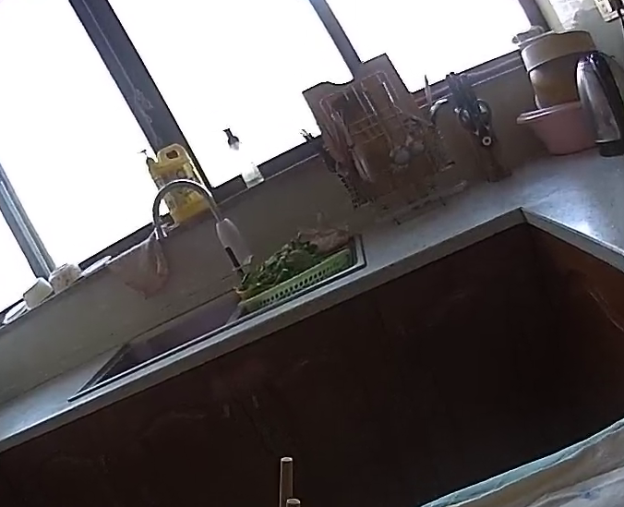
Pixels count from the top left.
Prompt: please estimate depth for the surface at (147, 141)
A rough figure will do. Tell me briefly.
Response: Close to 1.9 m.

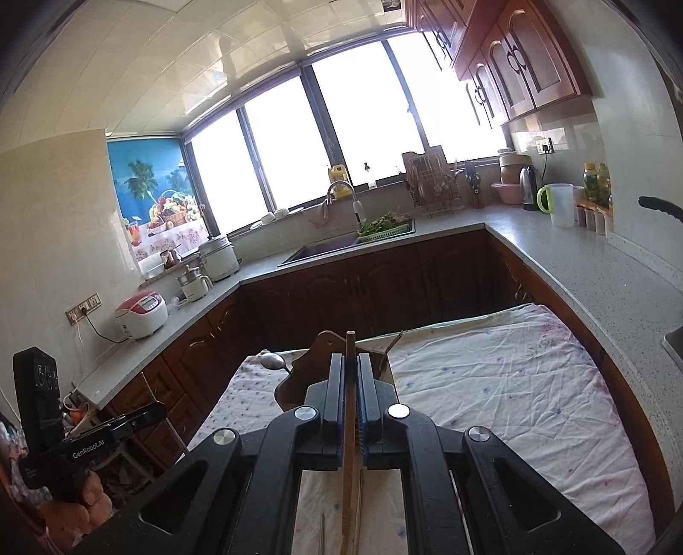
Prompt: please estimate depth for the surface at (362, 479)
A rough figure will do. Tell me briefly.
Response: Close to 0.3 m.

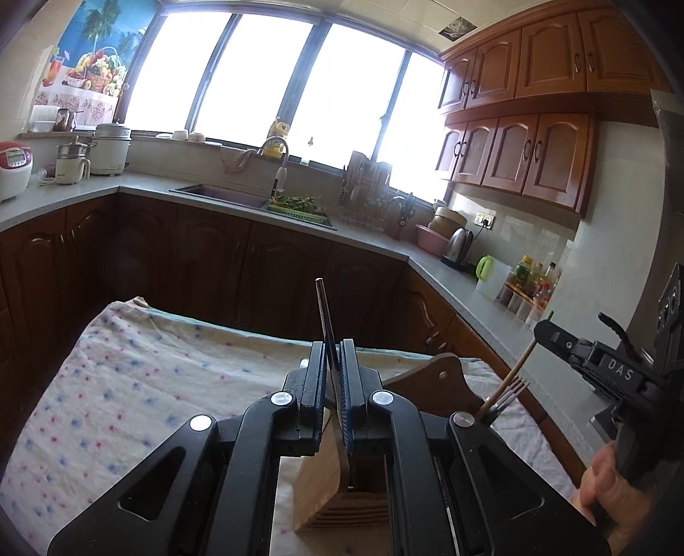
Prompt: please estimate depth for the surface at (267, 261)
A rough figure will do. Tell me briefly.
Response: Close to 1.1 m.

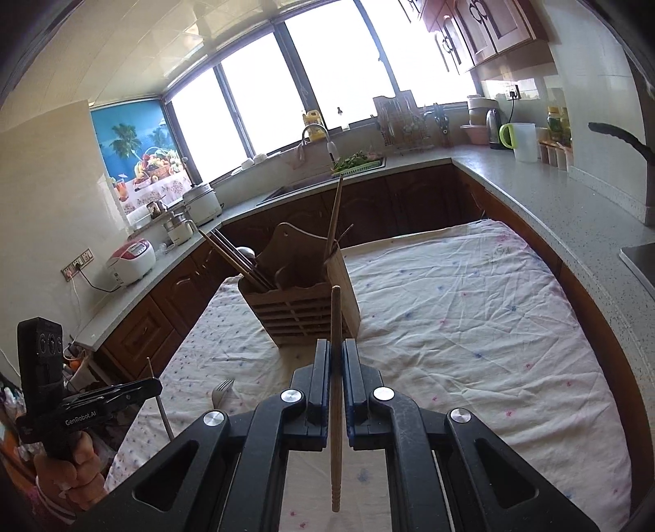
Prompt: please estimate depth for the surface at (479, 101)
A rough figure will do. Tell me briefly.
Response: Close to 1.0 m.

